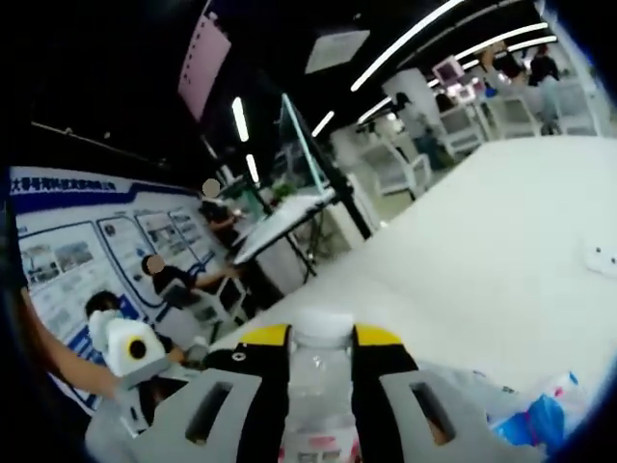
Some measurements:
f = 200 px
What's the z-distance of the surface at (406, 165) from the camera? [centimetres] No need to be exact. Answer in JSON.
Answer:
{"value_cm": 163}
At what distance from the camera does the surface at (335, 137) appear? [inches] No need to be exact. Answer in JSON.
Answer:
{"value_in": 196}
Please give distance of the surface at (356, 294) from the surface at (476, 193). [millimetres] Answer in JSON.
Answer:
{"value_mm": 355}
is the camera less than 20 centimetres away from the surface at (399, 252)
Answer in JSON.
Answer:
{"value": false}
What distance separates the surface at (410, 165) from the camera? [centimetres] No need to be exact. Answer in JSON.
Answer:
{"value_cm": 164}
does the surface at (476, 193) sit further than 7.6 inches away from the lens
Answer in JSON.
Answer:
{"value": true}
